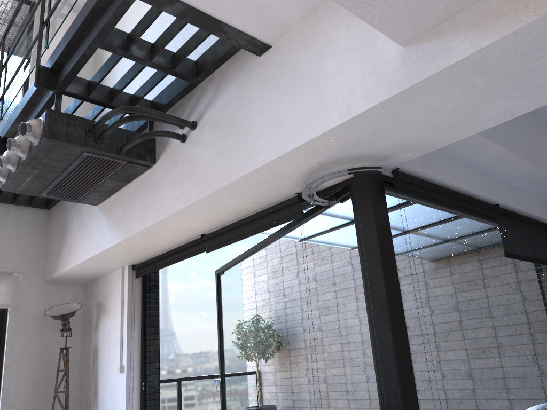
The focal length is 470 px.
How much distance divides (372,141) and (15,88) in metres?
2.71

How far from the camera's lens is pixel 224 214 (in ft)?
10.0

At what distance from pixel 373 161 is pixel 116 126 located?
1.53m

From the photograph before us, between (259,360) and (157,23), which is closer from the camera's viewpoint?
(157,23)

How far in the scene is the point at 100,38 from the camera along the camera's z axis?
248 centimetres

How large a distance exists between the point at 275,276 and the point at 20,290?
2.63m

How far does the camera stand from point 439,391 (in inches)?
95.9

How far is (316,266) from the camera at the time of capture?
2.95m

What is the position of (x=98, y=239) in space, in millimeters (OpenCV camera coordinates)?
(-1407, 218, 3797)

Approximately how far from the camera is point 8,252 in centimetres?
451

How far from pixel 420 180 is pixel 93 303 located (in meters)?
3.48

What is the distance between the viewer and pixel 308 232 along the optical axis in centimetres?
307

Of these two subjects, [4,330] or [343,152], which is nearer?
[343,152]

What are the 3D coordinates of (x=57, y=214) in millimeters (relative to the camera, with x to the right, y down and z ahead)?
(-2130, 20, 4670)

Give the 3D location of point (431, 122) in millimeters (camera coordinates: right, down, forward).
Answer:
(684, -389, 2051)

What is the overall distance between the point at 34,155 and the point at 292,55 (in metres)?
1.78

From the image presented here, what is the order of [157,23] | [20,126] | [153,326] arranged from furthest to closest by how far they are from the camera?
1. [153,326]
2. [20,126]
3. [157,23]

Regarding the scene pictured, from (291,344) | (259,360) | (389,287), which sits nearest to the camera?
(389,287)

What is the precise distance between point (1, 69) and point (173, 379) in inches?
173

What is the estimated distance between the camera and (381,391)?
2.26 m

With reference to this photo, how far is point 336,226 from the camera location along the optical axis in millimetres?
2771

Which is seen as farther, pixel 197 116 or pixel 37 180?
pixel 37 180

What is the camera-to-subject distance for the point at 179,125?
9.79 ft
